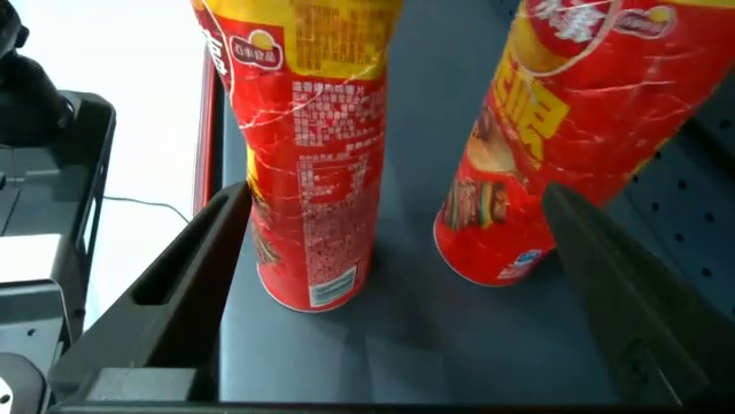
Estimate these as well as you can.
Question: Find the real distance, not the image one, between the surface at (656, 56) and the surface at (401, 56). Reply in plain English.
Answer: Estimated: 29.5 cm.

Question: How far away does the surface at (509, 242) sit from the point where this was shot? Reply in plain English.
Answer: Around 18.3 cm.

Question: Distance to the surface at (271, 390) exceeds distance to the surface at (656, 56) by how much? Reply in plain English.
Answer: Around 10.3 cm, I think.

